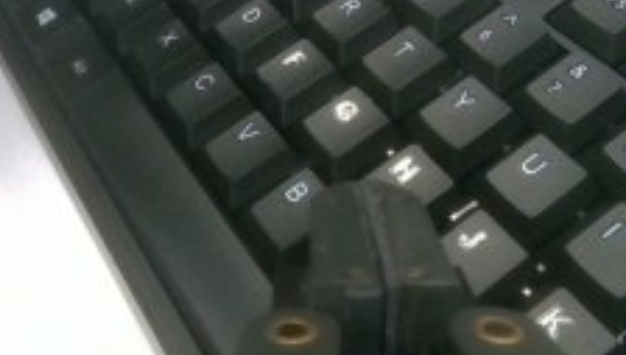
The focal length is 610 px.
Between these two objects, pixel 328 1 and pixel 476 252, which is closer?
pixel 476 252

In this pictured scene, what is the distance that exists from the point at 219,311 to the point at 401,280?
4.8 centimetres

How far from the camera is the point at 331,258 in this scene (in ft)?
0.259

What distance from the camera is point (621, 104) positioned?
4.61 inches

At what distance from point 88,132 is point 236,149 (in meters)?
0.038

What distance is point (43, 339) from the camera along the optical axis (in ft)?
0.435

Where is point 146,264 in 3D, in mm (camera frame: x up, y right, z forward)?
(-17, -34, 121)

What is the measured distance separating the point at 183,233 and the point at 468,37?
7.2 centimetres

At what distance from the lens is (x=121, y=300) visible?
0.135 m

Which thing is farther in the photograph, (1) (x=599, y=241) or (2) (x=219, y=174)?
(2) (x=219, y=174)

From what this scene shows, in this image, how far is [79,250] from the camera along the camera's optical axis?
0.143m

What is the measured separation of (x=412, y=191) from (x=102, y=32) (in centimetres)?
9.4

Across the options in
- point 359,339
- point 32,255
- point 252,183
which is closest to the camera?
point 359,339

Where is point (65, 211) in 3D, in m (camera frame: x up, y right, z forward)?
(-0.008, -0.062, 0.150)

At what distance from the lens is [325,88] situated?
0.132 metres

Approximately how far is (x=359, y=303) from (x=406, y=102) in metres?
0.063

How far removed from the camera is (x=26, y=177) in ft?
0.515

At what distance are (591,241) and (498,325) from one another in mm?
41

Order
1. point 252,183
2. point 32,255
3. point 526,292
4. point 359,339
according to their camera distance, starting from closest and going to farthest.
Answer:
1. point 359,339
2. point 526,292
3. point 252,183
4. point 32,255

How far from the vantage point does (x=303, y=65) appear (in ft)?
0.441

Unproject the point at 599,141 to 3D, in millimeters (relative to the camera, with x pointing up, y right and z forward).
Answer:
(7, 54, 115)

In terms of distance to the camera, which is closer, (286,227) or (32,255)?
(286,227)

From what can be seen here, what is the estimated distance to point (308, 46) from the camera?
0.137 metres
